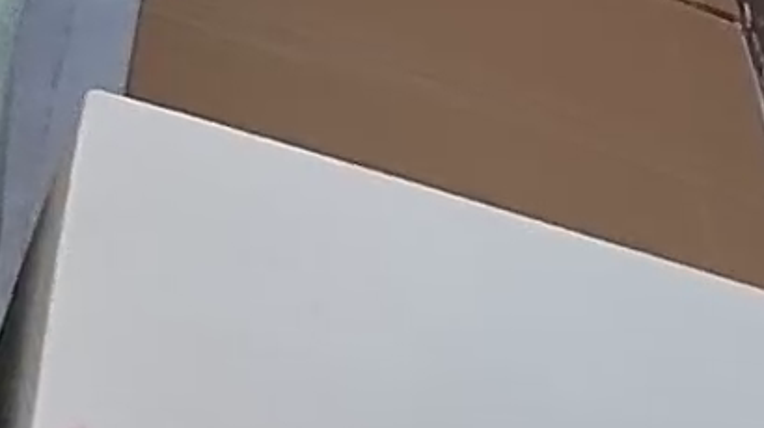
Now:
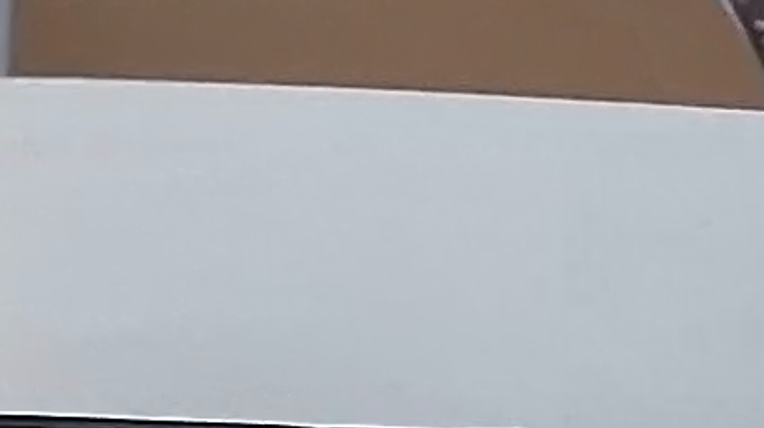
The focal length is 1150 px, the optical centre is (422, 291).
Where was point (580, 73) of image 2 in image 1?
[643, 217]
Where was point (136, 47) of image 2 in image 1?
[249, 92]
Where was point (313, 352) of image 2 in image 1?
out of view
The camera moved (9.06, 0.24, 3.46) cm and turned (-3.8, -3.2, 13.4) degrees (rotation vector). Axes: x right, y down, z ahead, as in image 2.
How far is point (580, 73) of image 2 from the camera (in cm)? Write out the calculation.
Same point in image 1: (643, 217)
Lens distortion: small
Without the rotation = (643, 217) rotated by (3.8, 3.2, -13.4) degrees = (679, 81)
Parallax in x = 679 - 580 = 99 px
Pixels from centre = 679 - 422 = 257 px
Depth = (focal length * move right - pixels from centre * move ahead) / parallax = (1150 * 9.06 - 257 * 3.46) / 99 = (10419 - 889.22) / 99 = 9529.78 / 99 = 96.3 cm
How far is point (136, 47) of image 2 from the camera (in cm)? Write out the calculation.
Same point in image 1: (249, 92)
Lens distortion: too large to triangulate
Depth: about 82.8 cm
